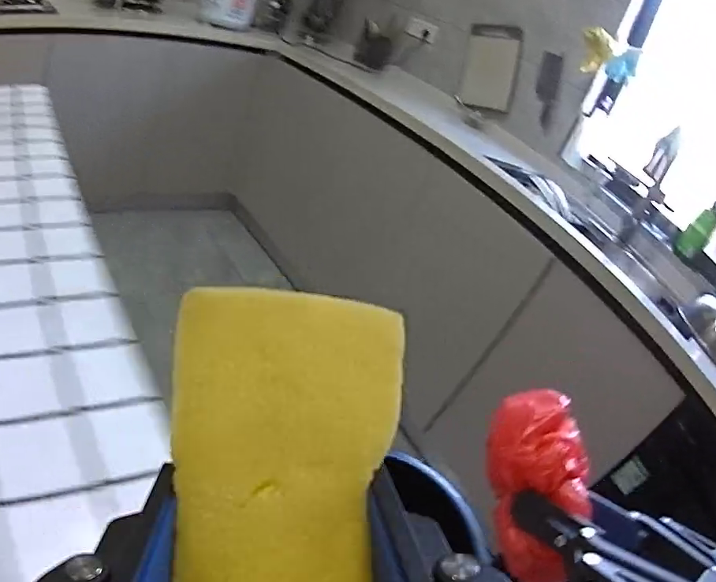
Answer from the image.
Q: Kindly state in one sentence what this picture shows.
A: The picture shows a gripper holding a yellow sponge in a kitchen, with a red plastic item nearby and counters in the background.
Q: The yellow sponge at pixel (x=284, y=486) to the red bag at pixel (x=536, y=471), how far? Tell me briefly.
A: Straight line: 0.15 meters.
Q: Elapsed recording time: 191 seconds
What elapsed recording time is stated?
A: 191 seconds
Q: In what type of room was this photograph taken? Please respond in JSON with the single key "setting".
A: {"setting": "kitchen"}
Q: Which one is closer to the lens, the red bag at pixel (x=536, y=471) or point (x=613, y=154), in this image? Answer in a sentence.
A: That's the red bag at pixel (x=536, y=471).
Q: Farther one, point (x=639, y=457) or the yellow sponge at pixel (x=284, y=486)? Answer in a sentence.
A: Point (x=639, y=457) is deeper.
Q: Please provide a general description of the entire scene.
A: A yellow sponge is held by a gripper in the foreground, with a crumpled red plastic item near another gripper part at the lower right. Behind them, a long counter with plain cabinets runs around the room, with a sink beneath a bright window on the right. A white tiled surface with dark lines extends along the left side.
